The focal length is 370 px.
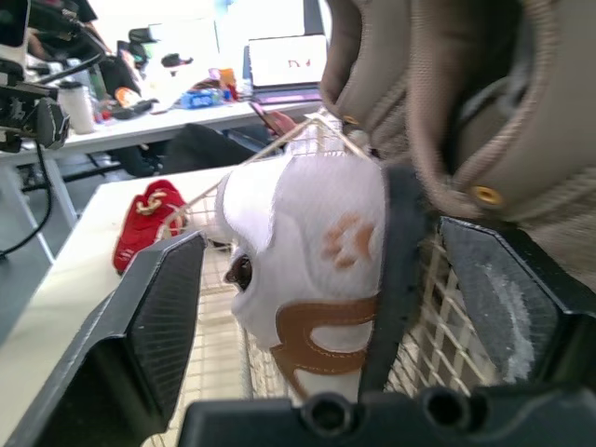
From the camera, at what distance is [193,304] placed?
0.09 m

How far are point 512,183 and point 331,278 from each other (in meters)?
0.05

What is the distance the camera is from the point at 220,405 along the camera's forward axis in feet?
0.16

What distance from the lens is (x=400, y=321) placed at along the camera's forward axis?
113 millimetres

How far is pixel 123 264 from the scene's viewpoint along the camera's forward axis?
41.7cm

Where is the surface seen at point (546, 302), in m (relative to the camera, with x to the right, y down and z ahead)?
(0.042, 0.014, 0.062)

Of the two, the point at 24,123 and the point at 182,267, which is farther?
the point at 24,123

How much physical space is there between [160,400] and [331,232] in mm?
59

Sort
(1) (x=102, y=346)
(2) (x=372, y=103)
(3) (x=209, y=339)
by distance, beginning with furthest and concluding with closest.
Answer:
(3) (x=209, y=339) → (2) (x=372, y=103) → (1) (x=102, y=346)

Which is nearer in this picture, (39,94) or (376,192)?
(376,192)

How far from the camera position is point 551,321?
2.39 inches

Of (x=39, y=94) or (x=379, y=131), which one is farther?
(x=39, y=94)

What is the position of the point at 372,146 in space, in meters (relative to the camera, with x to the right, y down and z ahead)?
(0.036, -0.038, 0.180)

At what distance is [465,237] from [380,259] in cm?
2.6

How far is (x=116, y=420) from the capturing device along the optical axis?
0.06 metres

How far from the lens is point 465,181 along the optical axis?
0.10 m

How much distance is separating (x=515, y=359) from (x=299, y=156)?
0.252ft

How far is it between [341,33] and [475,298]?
0.490 ft

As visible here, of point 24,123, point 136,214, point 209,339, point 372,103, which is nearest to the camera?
point 372,103

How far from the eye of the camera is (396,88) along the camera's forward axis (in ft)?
0.49

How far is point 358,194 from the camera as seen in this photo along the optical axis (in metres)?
0.10

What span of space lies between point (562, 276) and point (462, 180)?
0.04 m

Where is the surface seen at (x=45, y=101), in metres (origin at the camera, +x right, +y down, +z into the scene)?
(-0.169, -0.081, 0.238)
